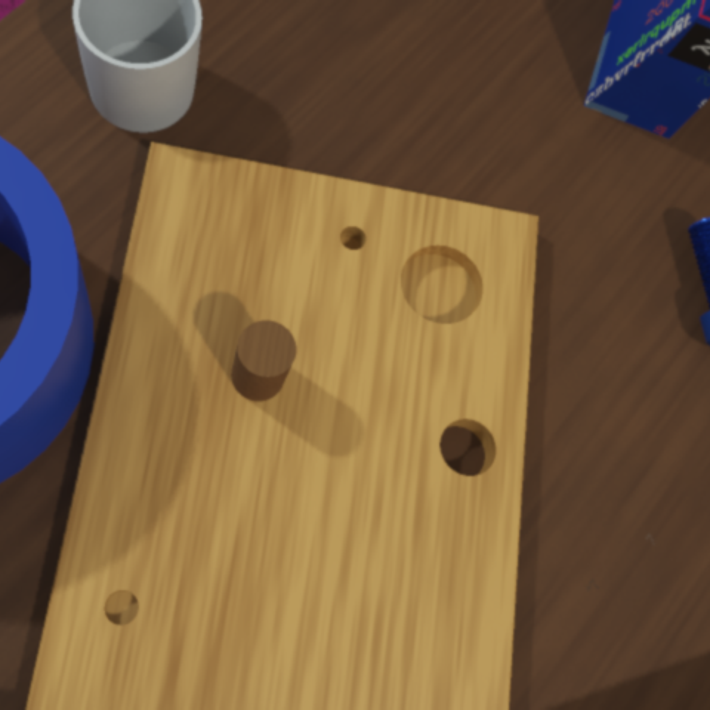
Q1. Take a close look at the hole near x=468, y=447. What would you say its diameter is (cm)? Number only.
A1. 1.7

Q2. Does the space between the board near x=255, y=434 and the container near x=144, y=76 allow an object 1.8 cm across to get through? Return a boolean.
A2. false

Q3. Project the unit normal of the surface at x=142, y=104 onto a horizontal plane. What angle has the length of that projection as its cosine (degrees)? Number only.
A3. 3

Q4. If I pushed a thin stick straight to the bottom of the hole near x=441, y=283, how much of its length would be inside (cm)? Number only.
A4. 0.7

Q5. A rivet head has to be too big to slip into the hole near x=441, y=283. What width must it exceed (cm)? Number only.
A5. 2.7

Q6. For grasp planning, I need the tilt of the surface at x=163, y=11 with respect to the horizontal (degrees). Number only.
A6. 88

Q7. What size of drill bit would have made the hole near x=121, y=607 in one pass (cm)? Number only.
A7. 0.9

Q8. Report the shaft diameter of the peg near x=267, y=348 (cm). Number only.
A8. 1.6

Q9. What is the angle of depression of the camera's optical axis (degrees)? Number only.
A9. 69

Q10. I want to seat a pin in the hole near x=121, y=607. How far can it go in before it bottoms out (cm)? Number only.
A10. 0.5

